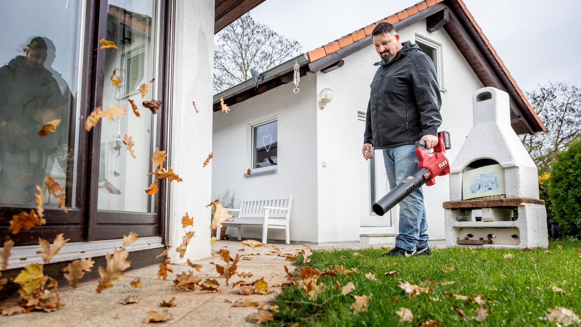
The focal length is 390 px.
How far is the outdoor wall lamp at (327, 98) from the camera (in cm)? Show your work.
Endpoints: (324, 88), (323, 109)
Actual size ≈ 31.8 cm
Size in pixels = √((324 − 323)² + (109 − 88)²) = 21 px
Distance = focal length × actual size / size in pixels = 390 × 31.8 / 21 = 590.6 cm
